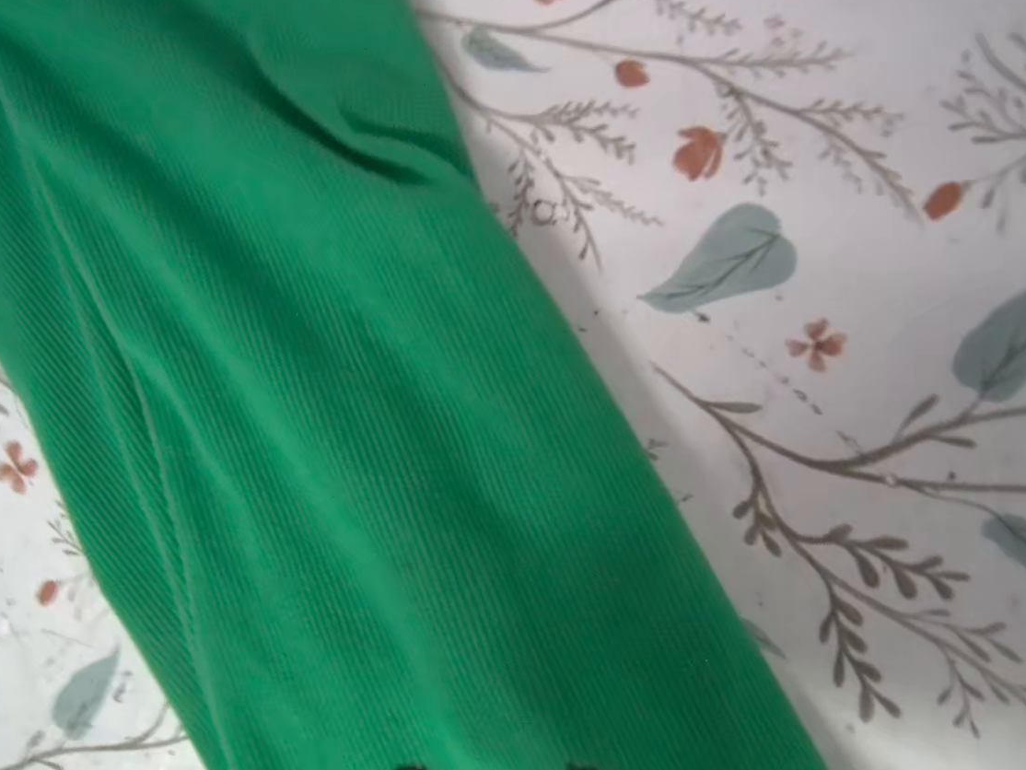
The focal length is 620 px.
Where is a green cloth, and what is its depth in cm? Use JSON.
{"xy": [408, 457], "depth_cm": 14.1}
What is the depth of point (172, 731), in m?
0.171
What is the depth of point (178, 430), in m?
0.158
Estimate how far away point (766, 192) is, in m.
0.140
